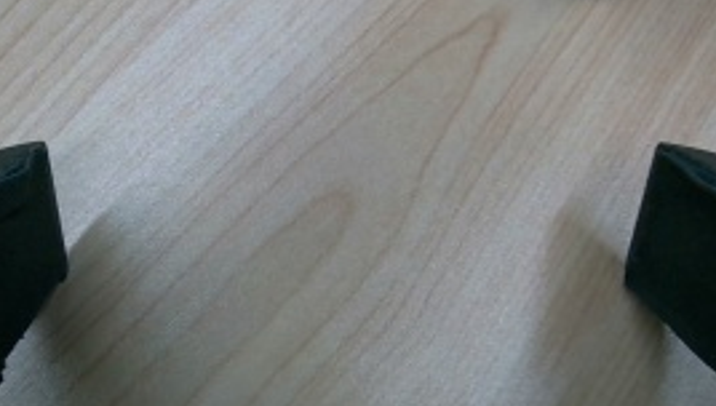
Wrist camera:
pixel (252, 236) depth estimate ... 9.6cm
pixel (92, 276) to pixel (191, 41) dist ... 4.8cm
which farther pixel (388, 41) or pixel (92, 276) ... pixel (388, 41)
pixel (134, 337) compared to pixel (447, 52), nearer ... pixel (134, 337)
